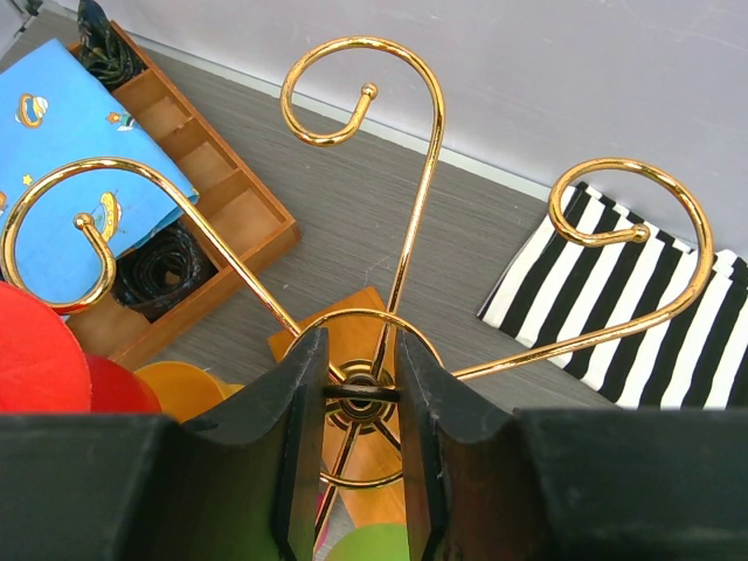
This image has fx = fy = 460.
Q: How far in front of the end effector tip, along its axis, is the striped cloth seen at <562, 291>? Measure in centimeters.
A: About 22.3 cm.
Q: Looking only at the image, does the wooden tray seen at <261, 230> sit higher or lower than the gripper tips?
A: Higher.
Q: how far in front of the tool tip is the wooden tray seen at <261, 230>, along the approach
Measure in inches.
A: About 11.2 in.
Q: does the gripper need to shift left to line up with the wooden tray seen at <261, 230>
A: Yep.
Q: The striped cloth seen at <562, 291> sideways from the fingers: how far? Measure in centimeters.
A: Right by 20.8 cm.
